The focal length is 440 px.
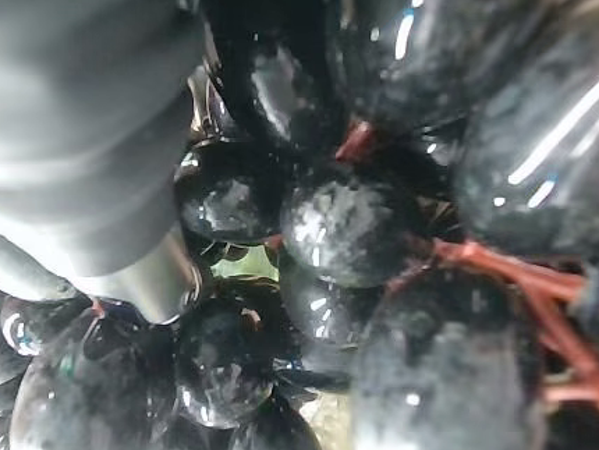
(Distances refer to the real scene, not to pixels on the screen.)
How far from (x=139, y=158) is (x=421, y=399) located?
0.054 m

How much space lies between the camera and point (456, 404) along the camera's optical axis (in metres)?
0.065

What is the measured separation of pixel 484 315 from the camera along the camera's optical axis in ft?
0.228

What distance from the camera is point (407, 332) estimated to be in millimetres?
71

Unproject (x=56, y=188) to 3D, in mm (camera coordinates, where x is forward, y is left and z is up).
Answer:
(59, 35, 5)

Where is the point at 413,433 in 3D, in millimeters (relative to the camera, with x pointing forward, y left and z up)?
(66, -16, -31)

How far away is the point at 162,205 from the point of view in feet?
0.223

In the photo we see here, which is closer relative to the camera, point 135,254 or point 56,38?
point 56,38

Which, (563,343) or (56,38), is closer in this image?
(56,38)

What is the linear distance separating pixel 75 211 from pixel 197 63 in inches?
1.08

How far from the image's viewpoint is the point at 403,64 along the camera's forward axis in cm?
6.7

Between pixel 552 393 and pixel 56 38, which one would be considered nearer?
pixel 56 38

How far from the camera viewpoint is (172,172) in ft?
0.221

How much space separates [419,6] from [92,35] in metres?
0.042

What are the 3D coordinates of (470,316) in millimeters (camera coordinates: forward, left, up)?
(69, -25, -14)

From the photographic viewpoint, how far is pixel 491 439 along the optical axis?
65 mm

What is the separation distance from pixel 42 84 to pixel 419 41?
0.049 m

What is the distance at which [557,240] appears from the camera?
68 millimetres

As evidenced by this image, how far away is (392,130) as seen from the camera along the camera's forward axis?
75 mm
